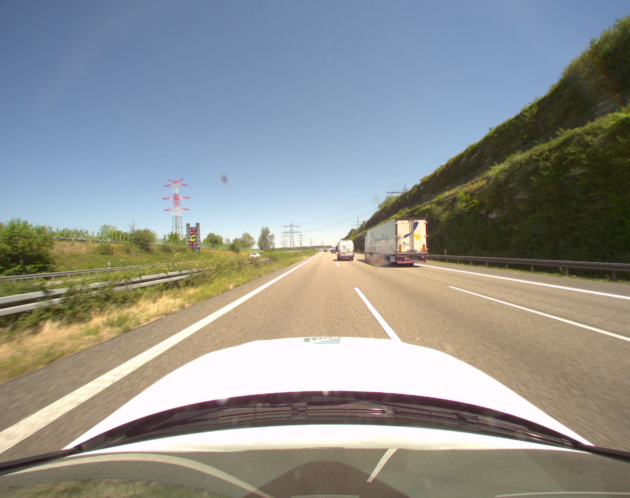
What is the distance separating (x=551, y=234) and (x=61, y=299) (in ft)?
78.7

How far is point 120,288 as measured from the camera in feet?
20.6

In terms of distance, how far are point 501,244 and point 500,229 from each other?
139 centimetres

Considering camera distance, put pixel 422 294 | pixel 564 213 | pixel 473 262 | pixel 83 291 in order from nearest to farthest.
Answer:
pixel 83 291 → pixel 422 294 → pixel 564 213 → pixel 473 262

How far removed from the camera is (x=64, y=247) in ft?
95.9

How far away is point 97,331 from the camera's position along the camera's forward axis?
4498 mm

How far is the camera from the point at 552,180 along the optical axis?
53.4 feet

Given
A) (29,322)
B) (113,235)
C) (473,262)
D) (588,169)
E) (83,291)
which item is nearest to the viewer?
(29,322)

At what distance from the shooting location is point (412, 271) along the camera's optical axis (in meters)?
15.6

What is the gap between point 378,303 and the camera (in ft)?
21.4

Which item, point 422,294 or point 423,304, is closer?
point 423,304

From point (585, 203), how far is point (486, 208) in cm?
942

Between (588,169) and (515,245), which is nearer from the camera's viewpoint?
(588,169)

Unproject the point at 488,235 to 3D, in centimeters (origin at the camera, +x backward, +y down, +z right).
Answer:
(-2206, -114, 1582)

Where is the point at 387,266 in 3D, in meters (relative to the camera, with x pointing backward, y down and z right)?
(-19.68, 1.58, 5.68)

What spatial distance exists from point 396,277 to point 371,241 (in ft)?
56.9

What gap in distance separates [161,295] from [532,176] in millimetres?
24846

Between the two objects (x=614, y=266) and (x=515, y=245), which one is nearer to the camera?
(x=614, y=266)

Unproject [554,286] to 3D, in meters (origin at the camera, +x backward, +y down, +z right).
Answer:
(-8.81, 1.44, 8.79)

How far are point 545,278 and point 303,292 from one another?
11492 mm

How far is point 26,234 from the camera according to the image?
20.8 meters

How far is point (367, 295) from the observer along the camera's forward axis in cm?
776

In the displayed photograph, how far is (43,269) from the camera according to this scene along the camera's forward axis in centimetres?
2253
